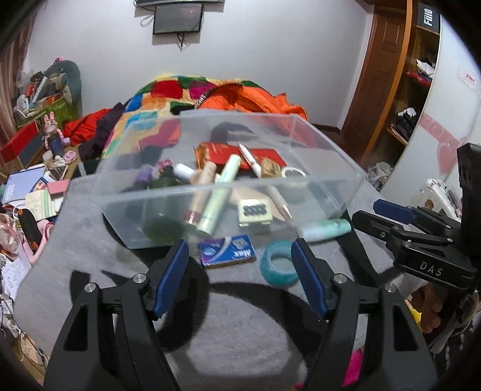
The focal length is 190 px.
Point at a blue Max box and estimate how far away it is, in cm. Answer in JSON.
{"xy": [229, 250], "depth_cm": 16.3}
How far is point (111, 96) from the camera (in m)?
1.233
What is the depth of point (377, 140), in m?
1.096
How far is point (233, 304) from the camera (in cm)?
13.0
